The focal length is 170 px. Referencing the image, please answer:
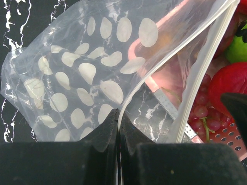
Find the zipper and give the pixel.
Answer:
(201, 69)

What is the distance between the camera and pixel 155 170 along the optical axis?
30 mm

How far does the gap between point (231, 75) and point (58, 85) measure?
0.258 meters

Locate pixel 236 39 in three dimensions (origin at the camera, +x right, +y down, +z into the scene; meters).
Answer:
(0.156, -0.074, 0.230)

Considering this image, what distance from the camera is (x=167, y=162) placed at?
31mm

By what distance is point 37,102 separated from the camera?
291 mm

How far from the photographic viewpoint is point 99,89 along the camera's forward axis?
0.912 ft

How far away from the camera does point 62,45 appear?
0.286m

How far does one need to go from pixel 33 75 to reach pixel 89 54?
4.18 inches

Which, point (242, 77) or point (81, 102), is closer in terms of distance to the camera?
point (242, 77)

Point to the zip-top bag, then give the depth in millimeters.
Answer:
(76, 77), 284 millimeters

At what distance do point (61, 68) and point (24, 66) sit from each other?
67 millimetres

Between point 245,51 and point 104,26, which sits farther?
point 104,26

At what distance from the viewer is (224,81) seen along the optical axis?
20.7 cm

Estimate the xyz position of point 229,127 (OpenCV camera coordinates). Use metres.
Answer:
(0.157, 0.052, 0.247)

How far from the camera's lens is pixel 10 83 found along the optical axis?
11.51 inches

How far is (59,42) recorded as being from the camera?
0.287 m

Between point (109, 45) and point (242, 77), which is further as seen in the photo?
point (109, 45)

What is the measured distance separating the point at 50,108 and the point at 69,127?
4.8 cm
